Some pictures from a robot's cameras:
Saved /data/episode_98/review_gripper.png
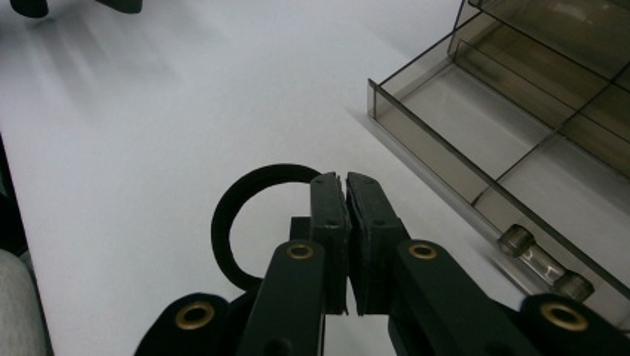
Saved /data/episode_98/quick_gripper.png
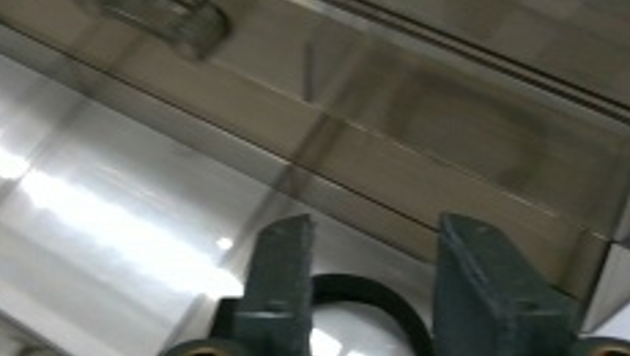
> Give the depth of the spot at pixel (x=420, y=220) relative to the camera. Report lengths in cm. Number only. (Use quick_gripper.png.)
15.2
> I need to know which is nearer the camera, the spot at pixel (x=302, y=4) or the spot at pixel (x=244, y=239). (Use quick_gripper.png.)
spot at pixel (x=302, y=4)
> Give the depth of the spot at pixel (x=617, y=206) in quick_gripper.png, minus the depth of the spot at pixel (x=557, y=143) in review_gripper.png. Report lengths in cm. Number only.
-6.3
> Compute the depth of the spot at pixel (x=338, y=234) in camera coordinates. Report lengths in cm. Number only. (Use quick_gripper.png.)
16.0
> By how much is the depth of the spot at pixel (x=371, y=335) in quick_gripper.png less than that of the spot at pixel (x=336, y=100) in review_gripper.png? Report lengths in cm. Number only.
5.9
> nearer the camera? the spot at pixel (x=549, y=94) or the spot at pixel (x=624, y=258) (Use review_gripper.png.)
spot at pixel (x=624, y=258)
